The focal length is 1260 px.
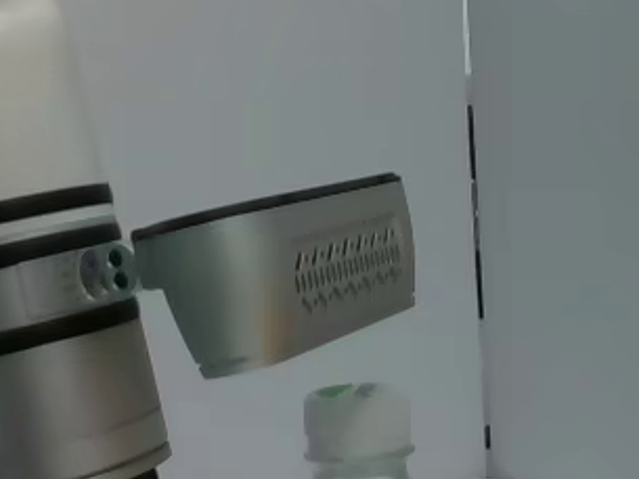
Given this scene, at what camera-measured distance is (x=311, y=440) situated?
381mm

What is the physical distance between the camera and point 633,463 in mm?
807

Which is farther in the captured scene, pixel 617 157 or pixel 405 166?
pixel 405 166

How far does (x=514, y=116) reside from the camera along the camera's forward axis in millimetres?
906

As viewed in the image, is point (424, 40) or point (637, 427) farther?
point (424, 40)

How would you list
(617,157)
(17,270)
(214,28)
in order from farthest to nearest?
(214,28), (617,157), (17,270)

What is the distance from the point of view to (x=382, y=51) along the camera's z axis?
93.6 cm

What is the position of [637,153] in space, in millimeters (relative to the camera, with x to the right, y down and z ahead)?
(198, -53, 773)

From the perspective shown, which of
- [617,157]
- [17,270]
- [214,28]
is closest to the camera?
[17,270]

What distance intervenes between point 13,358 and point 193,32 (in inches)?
21.69

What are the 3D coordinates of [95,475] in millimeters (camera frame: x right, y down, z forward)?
(-61, 66, 365)

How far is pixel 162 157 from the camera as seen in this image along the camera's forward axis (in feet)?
2.893

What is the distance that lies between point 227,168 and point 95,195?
52.1 centimetres

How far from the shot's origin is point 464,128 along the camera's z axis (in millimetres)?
963

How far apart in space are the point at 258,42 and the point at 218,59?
0.103 ft

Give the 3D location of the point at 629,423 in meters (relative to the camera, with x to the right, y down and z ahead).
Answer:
(0.199, 0.119, 0.806)

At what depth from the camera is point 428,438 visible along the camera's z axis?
0.963 m

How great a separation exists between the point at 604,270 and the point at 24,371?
0.528 meters

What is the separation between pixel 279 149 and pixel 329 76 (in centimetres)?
6.6

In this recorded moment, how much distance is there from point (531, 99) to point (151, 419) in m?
0.560

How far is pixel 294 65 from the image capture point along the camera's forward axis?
2.995 feet

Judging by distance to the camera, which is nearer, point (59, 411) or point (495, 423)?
point (59, 411)

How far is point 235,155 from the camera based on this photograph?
90.1 cm
